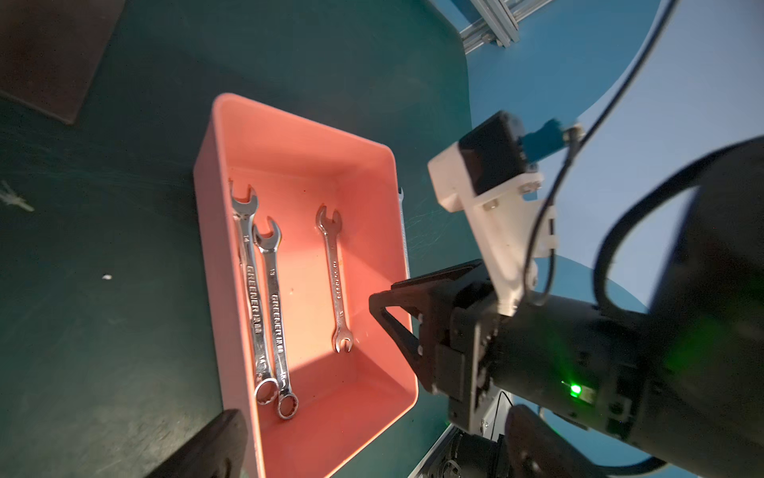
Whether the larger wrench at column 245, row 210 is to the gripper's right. Nope.
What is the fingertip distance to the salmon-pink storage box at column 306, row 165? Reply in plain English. The salmon-pink storage box at column 306, row 165 lies roughly 208 mm from the fingertips.
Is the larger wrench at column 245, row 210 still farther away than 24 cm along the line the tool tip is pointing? Nope.
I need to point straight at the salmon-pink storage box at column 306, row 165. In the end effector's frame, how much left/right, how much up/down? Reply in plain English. The in-plane displacement from the gripper axis to the salmon-pink storage box at column 306, row 165 amounts to 67 mm to the left and 40 mm up.
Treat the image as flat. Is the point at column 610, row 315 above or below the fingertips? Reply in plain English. The point at column 610, row 315 appears above the fingertips in the image.
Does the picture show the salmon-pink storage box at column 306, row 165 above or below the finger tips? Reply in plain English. In the picture, the salmon-pink storage box at column 306, row 165 is above the finger tips.
